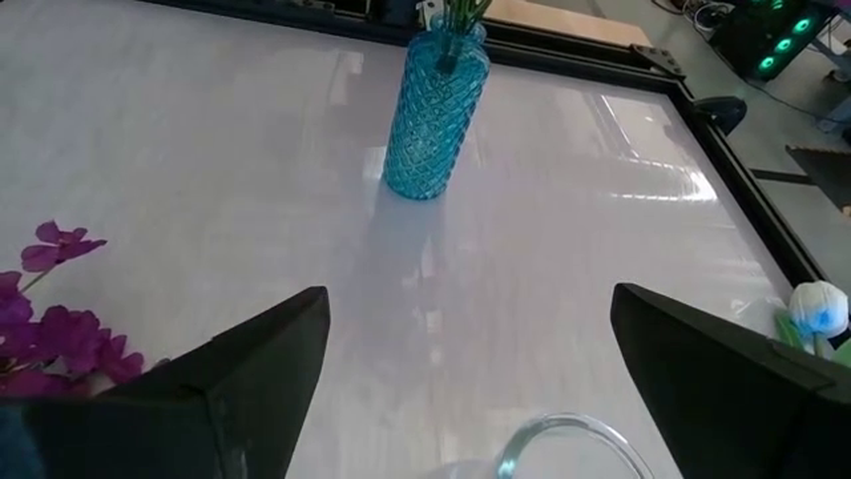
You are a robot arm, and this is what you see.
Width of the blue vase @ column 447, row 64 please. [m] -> Around 0.052 m.
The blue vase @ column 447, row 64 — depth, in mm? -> Around 274 mm.
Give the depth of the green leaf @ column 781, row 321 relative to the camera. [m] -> Around 0.352 m.
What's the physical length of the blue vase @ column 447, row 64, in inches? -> Around 5.0 in.
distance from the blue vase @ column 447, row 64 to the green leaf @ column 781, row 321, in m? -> Around 0.341 m.
